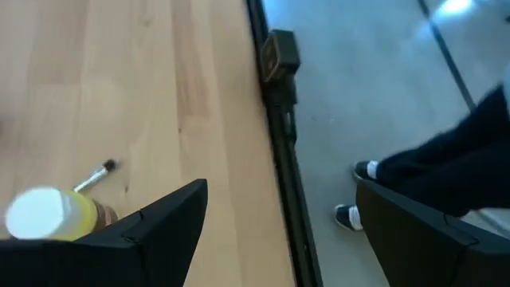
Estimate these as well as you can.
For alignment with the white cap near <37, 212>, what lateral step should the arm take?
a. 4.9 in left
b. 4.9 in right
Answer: a.
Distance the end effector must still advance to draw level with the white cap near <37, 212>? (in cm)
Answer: 1.6 cm.
